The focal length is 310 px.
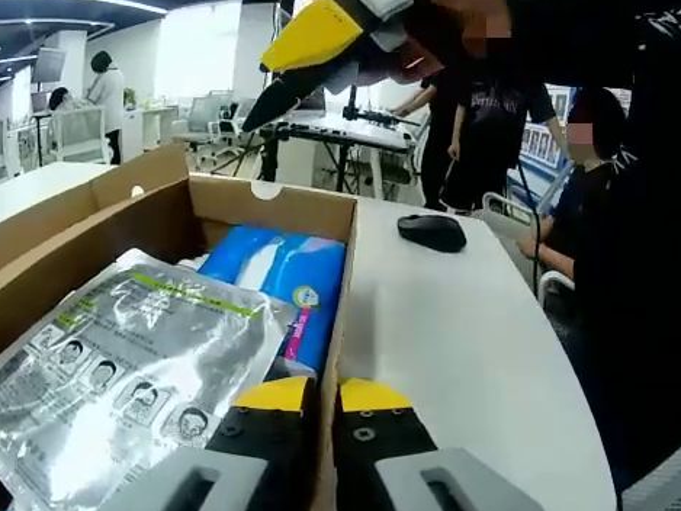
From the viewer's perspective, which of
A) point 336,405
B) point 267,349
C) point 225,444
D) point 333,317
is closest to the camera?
point 225,444

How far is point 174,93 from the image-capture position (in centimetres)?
371.5

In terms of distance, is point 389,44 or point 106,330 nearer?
point 106,330

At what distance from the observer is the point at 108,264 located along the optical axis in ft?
0.502

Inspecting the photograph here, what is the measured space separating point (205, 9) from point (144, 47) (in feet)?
4.058

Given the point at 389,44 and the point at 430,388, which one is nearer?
the point at 389,44

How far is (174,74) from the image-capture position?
11.830 feet

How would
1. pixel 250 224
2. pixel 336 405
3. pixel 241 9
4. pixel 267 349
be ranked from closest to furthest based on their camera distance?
pixel 336 405 → pixel 267 349 → pixel 250 224 → pixel 241 9

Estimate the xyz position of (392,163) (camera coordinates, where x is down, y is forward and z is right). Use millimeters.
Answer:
(-690, 2221, 402)

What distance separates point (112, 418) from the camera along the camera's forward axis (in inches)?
2.91

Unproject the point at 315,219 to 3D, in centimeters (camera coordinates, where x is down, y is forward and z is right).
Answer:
(-2.9, 24.5, -2.0)

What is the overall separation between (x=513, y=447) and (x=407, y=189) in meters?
2.197

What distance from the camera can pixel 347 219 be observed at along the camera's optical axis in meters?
0.243

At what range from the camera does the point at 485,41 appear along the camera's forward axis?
18.2 cm

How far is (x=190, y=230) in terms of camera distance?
249 millimetres

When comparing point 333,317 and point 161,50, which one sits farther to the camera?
point 161,50

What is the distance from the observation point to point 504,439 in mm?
152

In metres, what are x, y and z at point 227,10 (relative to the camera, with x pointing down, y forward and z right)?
(-3.595, 3.200, -1.585)

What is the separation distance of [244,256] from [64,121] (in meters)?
2.502

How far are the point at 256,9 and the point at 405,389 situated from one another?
15.855 ft

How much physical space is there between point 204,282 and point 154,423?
91 mm

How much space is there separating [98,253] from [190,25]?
16.953 feet

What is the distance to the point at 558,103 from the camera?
1.697 metres
